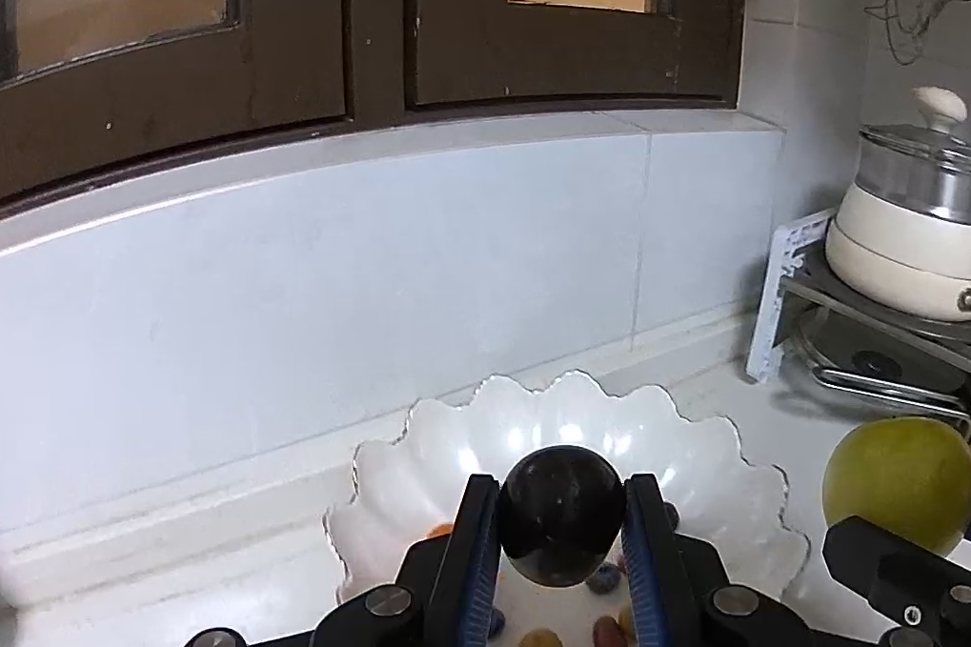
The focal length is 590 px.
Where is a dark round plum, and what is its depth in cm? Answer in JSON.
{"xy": [563, 515], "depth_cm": 10.9}
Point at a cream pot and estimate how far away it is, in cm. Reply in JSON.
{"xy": [911, 238], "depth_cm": 41.4}
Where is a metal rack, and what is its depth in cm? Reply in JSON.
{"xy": [948, 354], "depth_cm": 39.9}
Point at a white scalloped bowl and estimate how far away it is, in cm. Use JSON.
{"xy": [690, 448], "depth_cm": 41.8}
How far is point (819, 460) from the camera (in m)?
0.48
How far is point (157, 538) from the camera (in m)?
0.33
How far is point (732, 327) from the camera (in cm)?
60.1
